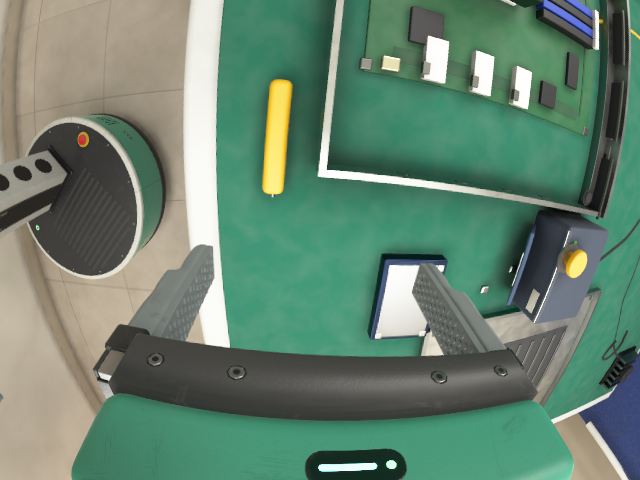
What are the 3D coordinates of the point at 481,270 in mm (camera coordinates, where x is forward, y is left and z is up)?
(469, -269, -51)

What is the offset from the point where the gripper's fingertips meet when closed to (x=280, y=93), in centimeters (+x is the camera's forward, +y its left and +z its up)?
(16.0, 4.4, 18.3)

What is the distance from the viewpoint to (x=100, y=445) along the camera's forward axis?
0.128 ft

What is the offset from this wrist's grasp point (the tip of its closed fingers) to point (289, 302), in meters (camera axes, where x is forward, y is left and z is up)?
(0.296, 0.045, -0.078)

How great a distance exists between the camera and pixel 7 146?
2.738 feet

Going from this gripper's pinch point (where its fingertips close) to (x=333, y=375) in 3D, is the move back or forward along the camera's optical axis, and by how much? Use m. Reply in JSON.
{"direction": "back", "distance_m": 0.095}

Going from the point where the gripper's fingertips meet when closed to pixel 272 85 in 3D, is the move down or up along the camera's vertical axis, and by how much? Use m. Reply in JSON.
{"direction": "up", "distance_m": 0.192}

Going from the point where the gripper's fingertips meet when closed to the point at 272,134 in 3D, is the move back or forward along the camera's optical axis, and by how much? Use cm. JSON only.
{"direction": "forward", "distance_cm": 17.8}

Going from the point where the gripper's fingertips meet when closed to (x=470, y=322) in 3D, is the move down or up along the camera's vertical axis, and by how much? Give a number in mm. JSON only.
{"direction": "down", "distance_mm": 17}

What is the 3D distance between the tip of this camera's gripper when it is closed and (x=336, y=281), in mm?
292

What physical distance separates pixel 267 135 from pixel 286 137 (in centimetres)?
2.2

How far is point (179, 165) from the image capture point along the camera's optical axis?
3.451 ft

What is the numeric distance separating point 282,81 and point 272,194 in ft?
0.458

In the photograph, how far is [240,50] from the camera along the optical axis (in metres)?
0.317

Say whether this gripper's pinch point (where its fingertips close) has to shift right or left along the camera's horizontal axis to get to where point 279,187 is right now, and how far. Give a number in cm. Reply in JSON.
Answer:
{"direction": "left", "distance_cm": 4.8}

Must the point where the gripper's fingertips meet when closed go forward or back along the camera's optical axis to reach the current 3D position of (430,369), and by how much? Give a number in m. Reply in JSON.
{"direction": "back", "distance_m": 0.091}

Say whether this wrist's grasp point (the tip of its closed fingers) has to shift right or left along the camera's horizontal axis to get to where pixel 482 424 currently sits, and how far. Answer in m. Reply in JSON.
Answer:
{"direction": "right", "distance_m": 0.038}

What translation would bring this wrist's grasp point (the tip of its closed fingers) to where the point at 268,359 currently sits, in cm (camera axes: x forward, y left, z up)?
(-9.2, 1.1, -1.3)

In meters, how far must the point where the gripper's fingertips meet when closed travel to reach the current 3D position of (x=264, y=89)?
0.273
